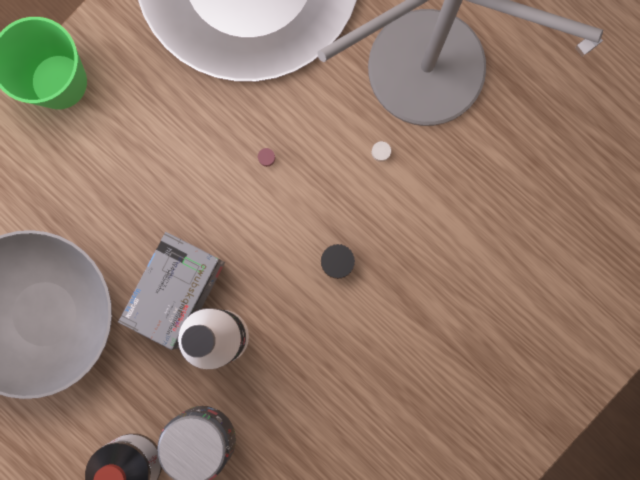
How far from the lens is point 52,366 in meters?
1.19

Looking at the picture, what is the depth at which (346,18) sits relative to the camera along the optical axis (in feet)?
3.98

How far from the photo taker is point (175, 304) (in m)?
1.14

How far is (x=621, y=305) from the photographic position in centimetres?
120.8

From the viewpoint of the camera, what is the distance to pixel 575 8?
123.3cm

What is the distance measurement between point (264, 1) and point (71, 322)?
426mm

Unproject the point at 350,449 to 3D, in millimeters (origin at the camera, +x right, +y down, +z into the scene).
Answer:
(34, 234, 1199)

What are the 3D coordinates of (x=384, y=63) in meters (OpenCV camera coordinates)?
(0.073, -0.200, 1.216)

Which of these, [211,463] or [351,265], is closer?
[211,463]

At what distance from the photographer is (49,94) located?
4.024 feet

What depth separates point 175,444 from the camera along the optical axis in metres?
1.10

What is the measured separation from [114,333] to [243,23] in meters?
0.38

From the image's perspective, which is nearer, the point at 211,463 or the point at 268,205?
the point at 211,463

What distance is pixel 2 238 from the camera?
1.15m

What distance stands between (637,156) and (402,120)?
0.27 meters

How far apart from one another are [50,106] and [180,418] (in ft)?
1.22
